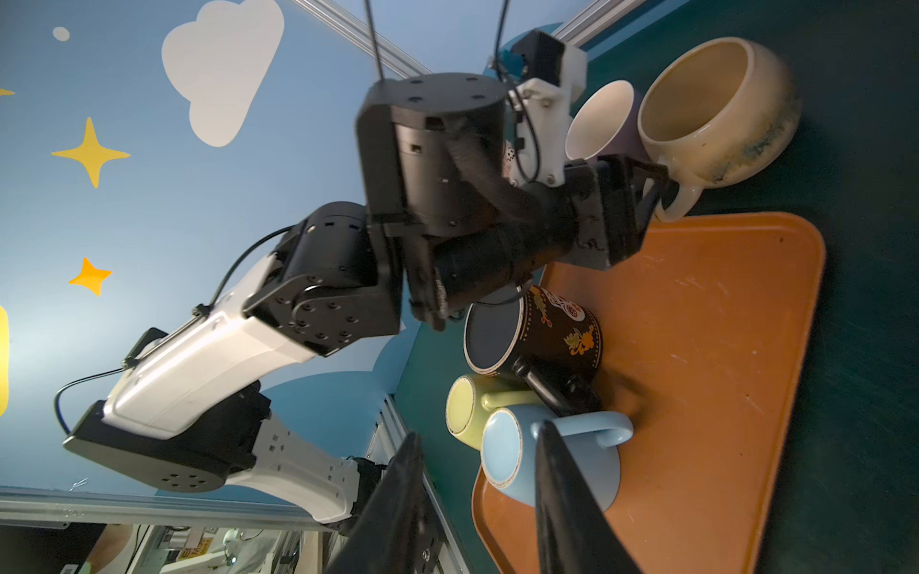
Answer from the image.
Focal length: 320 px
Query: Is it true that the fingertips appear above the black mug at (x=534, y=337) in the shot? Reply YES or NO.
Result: NO
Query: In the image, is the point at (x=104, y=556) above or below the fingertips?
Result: below
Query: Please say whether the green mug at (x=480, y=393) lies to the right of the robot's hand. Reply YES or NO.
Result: YES
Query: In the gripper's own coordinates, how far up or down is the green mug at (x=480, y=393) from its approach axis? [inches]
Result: down 6.7 inches
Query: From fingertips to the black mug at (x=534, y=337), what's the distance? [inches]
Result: around 8.7 inches
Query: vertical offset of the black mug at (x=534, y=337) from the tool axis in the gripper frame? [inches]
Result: down 4.0 inches
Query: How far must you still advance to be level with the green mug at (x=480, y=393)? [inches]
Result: around 7.3 inches
